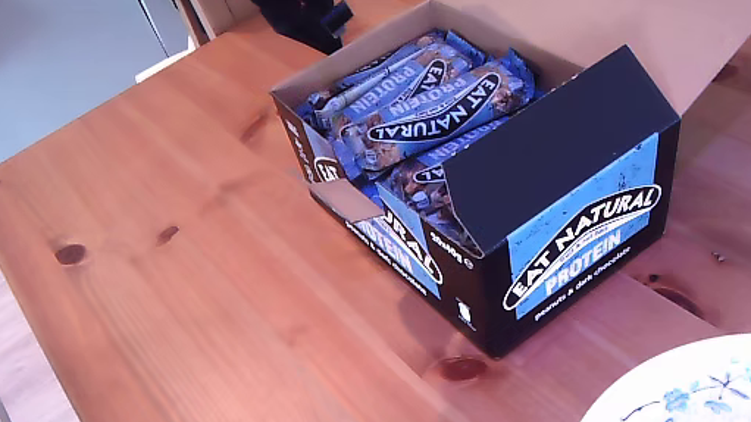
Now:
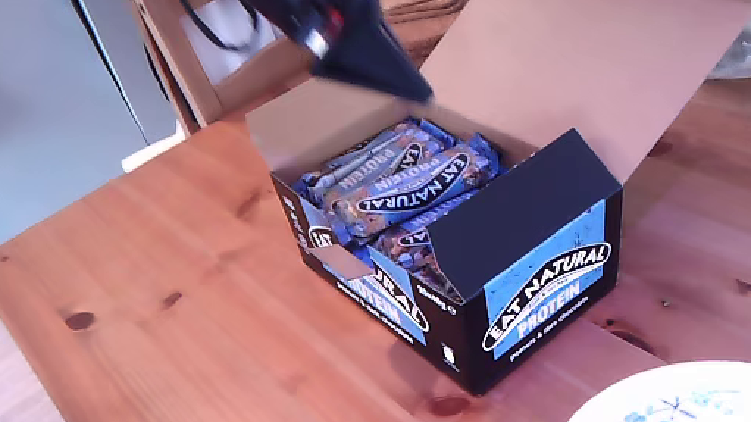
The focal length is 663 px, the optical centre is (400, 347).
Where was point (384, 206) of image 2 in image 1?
[399, 135]
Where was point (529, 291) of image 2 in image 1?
[561, 242]
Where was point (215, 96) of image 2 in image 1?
[224, 4]
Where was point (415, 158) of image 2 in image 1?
[438, 77]
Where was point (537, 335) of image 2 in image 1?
[567, 292]
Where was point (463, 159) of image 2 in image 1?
[493, 80]
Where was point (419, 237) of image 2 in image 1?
[437, 173]
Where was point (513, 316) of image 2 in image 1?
[541, 271]
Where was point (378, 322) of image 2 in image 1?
[389, 269]
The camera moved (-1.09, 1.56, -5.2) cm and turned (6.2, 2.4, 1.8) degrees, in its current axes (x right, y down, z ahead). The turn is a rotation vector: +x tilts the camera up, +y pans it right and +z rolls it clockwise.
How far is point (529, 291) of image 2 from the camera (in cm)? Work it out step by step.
In image 1: (561, 242)
Lens distortion: small
With the camera's turn undone = (561, 242) rotated by (-6.2, -2.4, -1.8) degrees = (528, 311)
Disparity in y = 311 - 291 = 20 px
Pixels from centre = 311 - 347 = -36 px
Depth = (focal length * move down - pixels from centre * move ahead) / disparity = (663 * 1.56 - (-36) * (-5.2)) / 20 = (1034.28 - 187.2) / 20 = 847.08 / 20 = 42.4 cm
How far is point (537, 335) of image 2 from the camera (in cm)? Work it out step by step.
In image 1: (567, 292)
Lens distortion: small
With the camera's turn undone = (567, 292) rotated by (-6.2, -2.4, -1.8) degrees = (537, 359)
Disparity in y = 359 - 335 = 24 px
Pixels from centre = 359 - 347 = 12 px
Depth = (focal length * move down - pixels from centre * move ahead) / disparity = (663 * 1.56 - 12 * (-5.2)) / 24 = (1034.28 - (-62.4)) / 24 = 1096.68 / 24 = 45.7 cm
